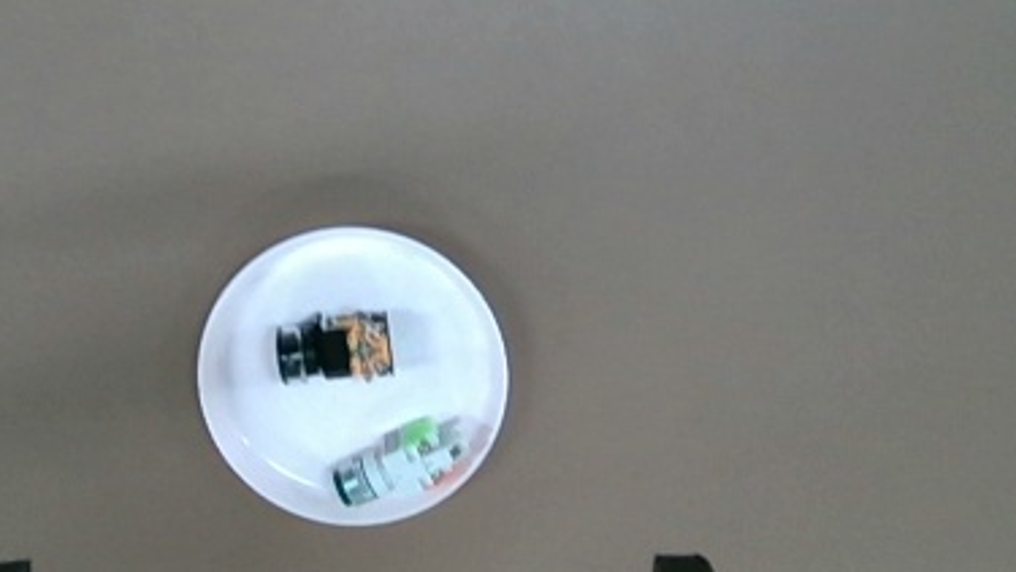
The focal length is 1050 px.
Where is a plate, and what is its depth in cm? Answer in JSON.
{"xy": [283, 437], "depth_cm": 64.4}
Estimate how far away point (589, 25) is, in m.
0.607
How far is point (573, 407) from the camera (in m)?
0.643
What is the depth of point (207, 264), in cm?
63.3
